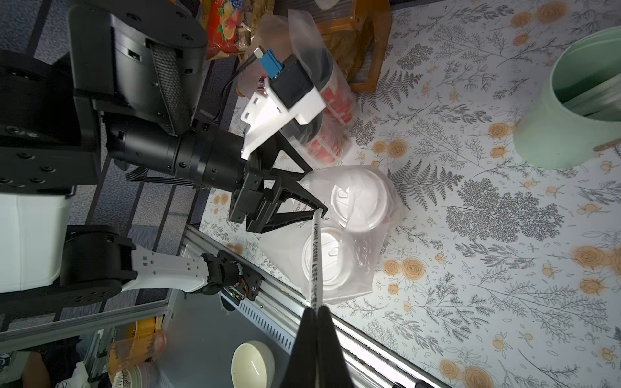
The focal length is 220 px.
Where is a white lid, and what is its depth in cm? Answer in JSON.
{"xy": [367, 185], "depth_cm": 31.7}
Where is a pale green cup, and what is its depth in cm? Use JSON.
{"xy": [559, 138], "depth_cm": 28.2}
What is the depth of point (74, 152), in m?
0.155
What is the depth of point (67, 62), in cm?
15.6
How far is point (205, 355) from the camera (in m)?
0.667
